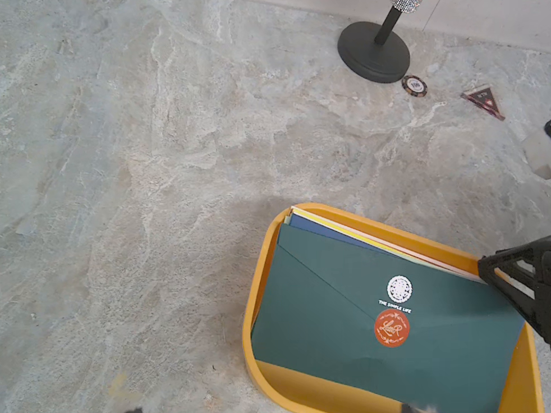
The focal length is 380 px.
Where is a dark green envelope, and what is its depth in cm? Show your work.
Position in the image: (328, 279)
Opposite edges: (265, 288), (509, 363)
Apparent size = √((509 − 265)² + (363 − 288)²) = 255 px
Actual size ≈ 20.5 cm
Depth = focal length × actual size / apparent size = 380 × 20.5 / 255 = 30.5 cm
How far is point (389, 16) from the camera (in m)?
0.52
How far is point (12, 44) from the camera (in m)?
0.42
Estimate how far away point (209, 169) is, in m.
0.40
